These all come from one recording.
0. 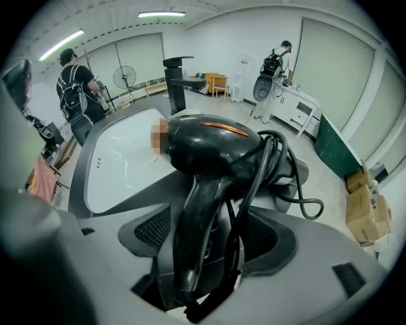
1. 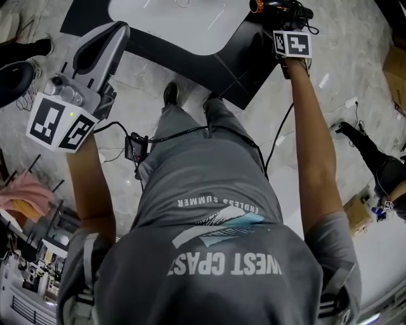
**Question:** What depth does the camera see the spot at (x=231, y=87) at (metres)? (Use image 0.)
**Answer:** Roughly 2.41m

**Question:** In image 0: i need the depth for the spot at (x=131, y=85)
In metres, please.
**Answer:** Roughly 2.68m

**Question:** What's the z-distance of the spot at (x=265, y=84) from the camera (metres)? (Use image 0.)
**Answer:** Roughly 1.15m

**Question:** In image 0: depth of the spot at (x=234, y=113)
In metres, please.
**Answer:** Roughly 2.05m

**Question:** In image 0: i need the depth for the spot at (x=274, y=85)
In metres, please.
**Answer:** Roughly 1.08m

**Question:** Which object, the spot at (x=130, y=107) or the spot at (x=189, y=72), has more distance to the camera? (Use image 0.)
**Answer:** The spot at (x=189, y=72)

